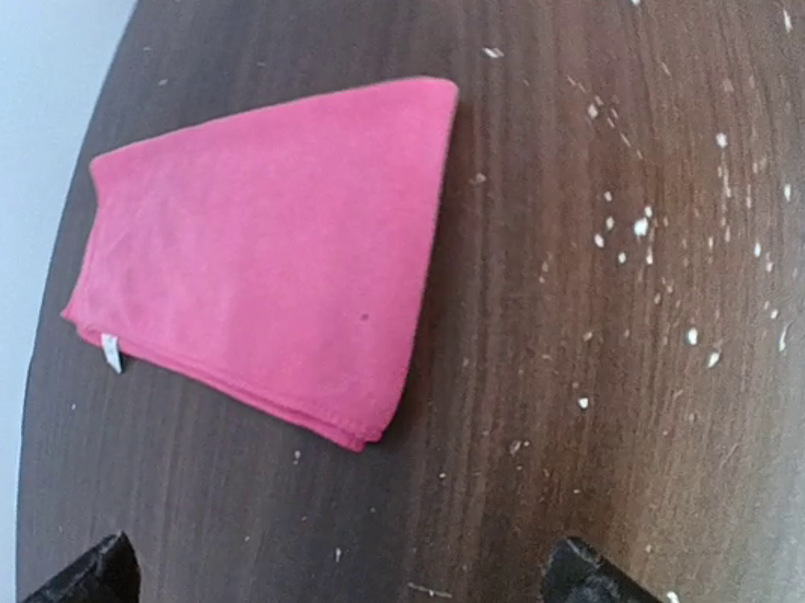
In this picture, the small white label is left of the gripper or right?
Left.

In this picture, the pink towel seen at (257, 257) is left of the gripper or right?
Left.

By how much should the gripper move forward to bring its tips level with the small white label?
About 227 mm.

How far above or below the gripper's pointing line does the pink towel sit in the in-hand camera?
Up 12 mm.

